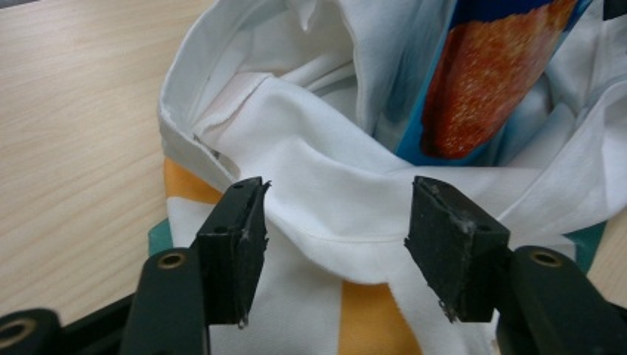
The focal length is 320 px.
What's the range from the camera to point (256, 329)? (Unit: centimetres) Round it. -> 12 cm
What's the distance to point (12, 204) from the camera position? (Unit: centimetres) Round it. -> 17 cm
For this image, determine the depth of point (473, 275). (Unit: centimetres) Round it. -> 7 cm
Let me know the depth of point (120, 64). (Unit: centimetres) Round it. -> 25 cm
